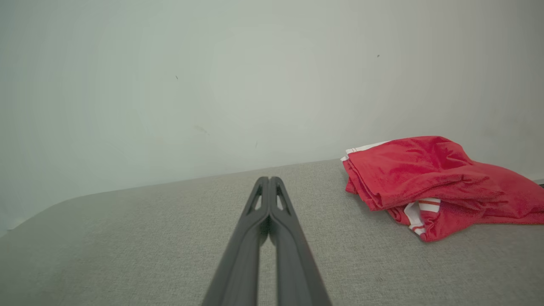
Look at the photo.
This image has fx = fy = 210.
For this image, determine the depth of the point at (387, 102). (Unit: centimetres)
The camera is 59.8 cm from the point at (387, 102).

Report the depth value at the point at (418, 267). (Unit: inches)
8.1 in, roughly.

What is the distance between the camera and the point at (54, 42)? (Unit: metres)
About 0.582 m.

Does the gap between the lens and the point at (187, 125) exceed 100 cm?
No

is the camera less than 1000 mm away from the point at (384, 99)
Yes

